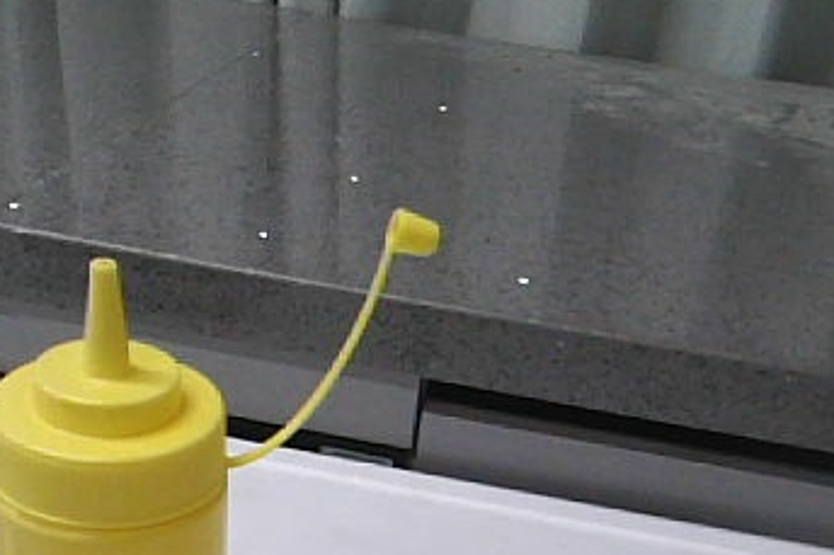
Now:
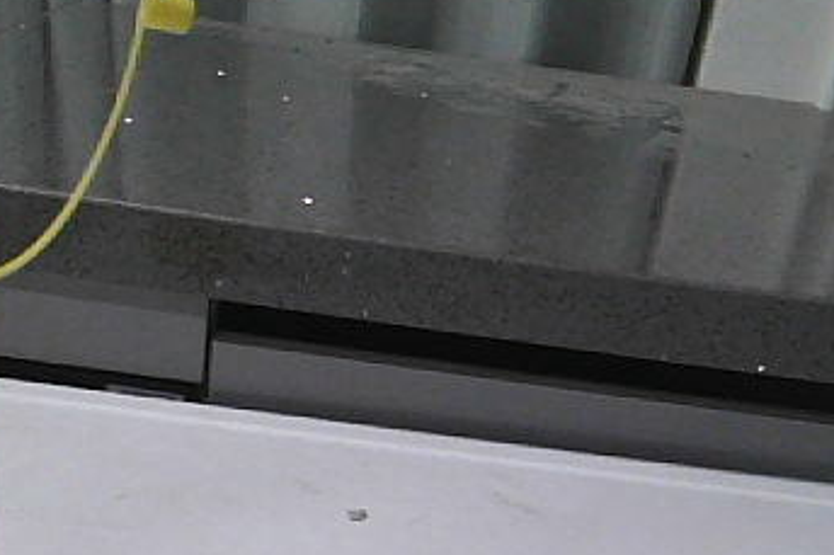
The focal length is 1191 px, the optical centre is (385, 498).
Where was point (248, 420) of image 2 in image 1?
[453, 491]
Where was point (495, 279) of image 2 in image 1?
[708, 374]
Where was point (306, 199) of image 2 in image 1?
[521, 279]
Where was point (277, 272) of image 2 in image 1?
[490, 357]
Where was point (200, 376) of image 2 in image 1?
[408, 442]
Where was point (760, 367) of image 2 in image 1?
out of view
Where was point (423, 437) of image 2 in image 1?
[623, 517]
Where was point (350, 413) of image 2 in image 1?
[552, 486]
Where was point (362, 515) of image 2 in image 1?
out of view
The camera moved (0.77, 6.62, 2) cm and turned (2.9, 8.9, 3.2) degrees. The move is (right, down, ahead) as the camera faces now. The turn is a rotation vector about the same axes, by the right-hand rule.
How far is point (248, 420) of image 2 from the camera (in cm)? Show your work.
Match in image 1: (453, 491)
Lens distortion: small
With the camera's turn undone = (453, 491) rotated by (-2.9, -8.9, -3.2) degrees = (269, 553)
Shift in y = 553 - 420 = 133 px
Pixels from centre = 553 - 498 = 55 px
Depth = (focal length × move down - pixels from centre × move ahead) / shift = (1191 × 6.62 - 55 × 2) / 133 = (7884.42 - 110) / 133 = 7774.42 / 133 = 58.5 cm
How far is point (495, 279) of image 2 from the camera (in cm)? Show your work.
Match in image 1: (708, 374)
Lens distortion: small
With the camera's turn undone = (708, 374) rotated by (-2.9, -8.9, -3.2) degrees = (510, 425)
Shift in y = 425 - 279 = 146 px
Pixels from centre = 425 - 498 = -73 px
Depth = (focal length × move down - pixels from centre × move ahead) / shift = (1191 × 6.62 - (-73) × 2) / 146 = (7884.42 - (-146)) / 146 = 8030.42 / 146 = 55.0 cm
